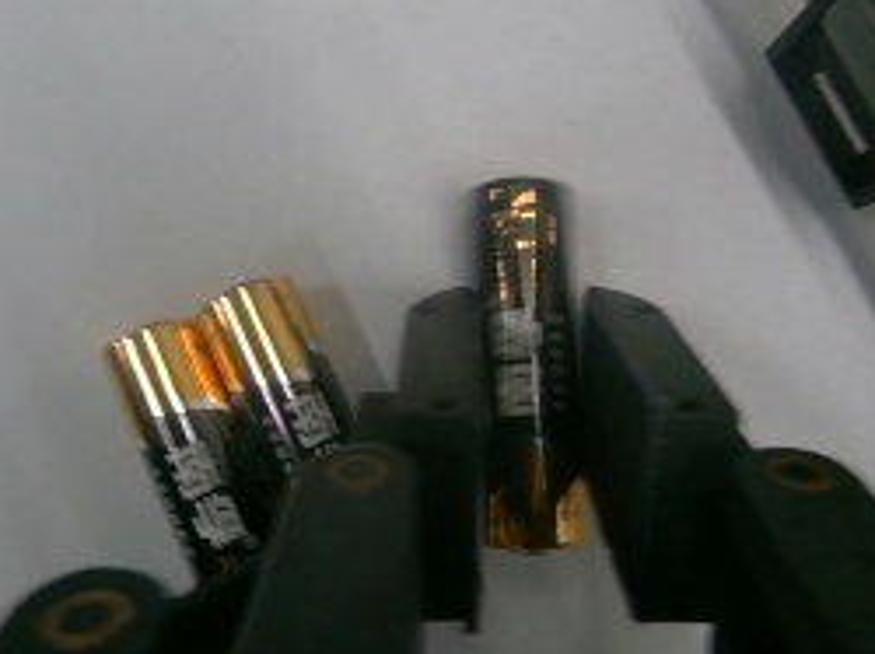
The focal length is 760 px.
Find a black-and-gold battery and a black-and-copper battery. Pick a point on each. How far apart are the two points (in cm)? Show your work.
Black-and-gold battery: at (260, 330), depth ≈ 10.3 cm
Black-and-copper battery: at (533, 477), depth ≈ 8.9 cm
Difference in the image plane ≈ 3.9 cm
Depth difference = 10.3 − 8.9 = 1.4 cm
Distance = √(difference in the image plane² + depth difference²) = √(3.9² + 1.4²) = 4.1 cm
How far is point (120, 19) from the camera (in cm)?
12.2
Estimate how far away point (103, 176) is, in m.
0.119
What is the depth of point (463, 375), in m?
0.080
